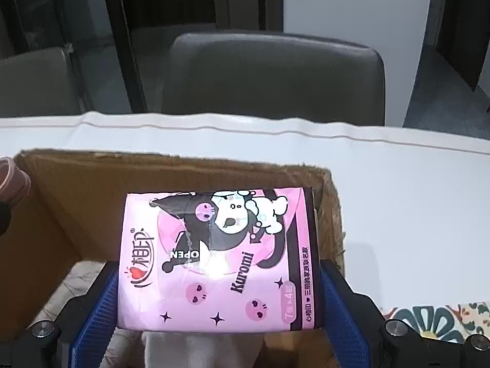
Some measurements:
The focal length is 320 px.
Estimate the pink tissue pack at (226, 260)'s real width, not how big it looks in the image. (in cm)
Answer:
4.8 centimeters
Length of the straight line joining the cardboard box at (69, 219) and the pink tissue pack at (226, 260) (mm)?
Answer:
205 millimeters
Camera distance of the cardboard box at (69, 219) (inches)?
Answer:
10.1 inches
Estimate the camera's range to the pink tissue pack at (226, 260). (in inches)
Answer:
4.0 inches
